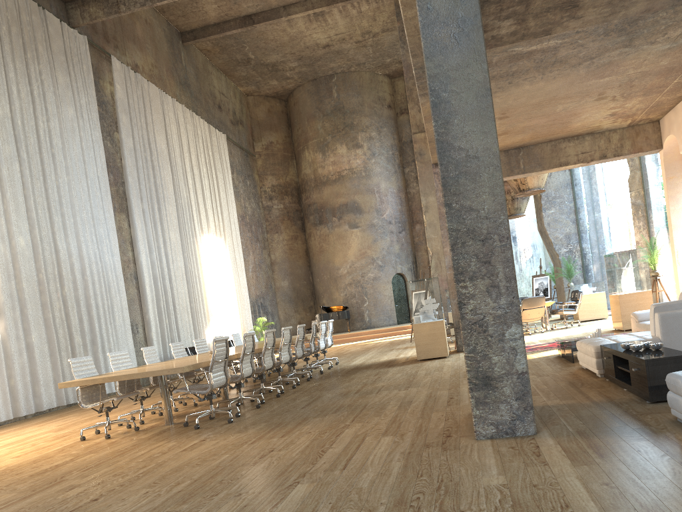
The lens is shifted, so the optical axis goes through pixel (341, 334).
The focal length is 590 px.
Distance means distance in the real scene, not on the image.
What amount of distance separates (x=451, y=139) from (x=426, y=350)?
7122mm

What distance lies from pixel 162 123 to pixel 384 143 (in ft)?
37.2

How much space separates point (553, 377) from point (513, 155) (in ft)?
20.2

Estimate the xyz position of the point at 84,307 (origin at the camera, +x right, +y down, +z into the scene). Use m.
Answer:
(-5.65, -0.62, 12.87)

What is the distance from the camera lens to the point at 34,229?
1156 cm

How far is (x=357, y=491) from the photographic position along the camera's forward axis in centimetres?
357

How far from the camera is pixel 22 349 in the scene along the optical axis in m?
10.8

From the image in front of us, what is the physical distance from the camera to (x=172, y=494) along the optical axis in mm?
4101

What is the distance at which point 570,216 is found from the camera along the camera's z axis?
17.4 meters

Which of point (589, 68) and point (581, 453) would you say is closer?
point (581, 453)

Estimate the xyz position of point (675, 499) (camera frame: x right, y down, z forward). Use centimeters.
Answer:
(157, 77, 274)

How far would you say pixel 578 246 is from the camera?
57.2 ft

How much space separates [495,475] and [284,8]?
20015 millimetres

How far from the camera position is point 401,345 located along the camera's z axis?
1697cm

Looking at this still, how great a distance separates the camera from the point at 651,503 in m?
2.73

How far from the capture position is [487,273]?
432cm

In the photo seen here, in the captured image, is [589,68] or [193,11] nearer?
[589,68]

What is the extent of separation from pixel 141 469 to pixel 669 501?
13.2 feet

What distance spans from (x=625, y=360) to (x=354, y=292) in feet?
66.9

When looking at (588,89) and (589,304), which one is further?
(589,304)

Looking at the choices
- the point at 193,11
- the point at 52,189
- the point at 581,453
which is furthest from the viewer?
the point at 193,11

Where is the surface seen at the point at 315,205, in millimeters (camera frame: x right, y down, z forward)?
(-1162, -5897, 26531)

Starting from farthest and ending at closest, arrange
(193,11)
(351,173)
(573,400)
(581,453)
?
1. (351,173)
2. (193,11)
3. (573,400)
4. (581,453)
